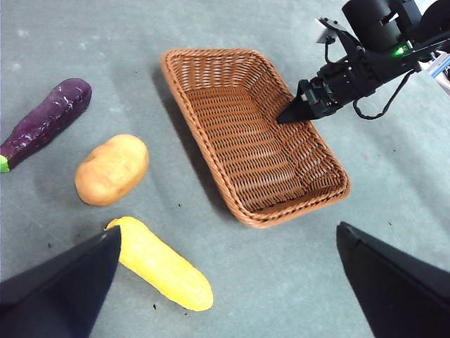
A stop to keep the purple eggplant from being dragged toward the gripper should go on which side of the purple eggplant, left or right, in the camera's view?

right

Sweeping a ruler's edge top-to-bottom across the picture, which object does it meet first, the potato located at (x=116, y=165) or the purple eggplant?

the purple eggplant

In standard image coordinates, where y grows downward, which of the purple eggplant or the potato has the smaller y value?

the purple eggplant

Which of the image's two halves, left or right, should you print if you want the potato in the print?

left

